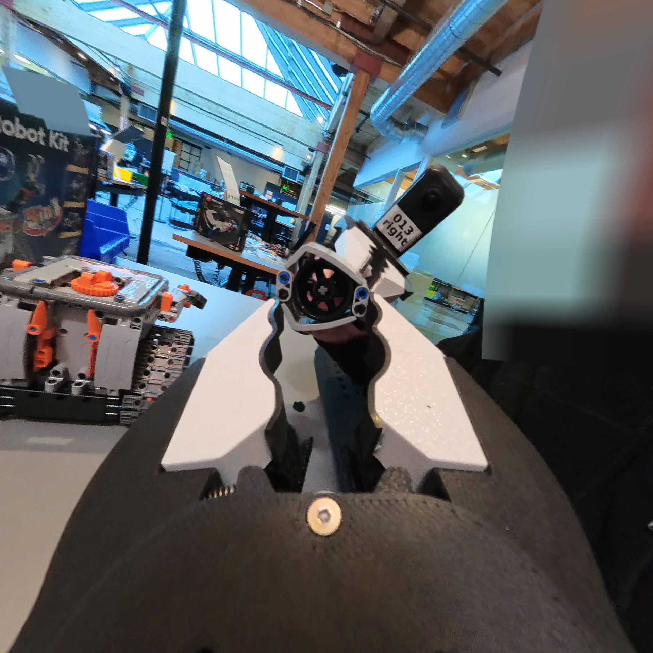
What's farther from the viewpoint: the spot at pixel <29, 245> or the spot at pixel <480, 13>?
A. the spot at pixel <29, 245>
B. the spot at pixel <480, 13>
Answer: B
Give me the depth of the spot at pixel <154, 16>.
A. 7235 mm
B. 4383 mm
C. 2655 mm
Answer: B
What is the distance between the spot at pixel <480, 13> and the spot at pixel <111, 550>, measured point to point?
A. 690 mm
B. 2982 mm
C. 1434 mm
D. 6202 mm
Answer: B
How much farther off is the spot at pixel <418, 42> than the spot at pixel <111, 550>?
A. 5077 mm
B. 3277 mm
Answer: B
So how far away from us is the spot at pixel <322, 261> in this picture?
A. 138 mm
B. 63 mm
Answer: A
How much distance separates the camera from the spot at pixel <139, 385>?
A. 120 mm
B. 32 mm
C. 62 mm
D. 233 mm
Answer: D
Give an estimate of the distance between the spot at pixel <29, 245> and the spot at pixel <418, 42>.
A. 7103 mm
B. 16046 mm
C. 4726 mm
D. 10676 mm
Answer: C
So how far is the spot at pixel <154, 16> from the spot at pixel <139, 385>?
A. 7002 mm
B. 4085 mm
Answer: A
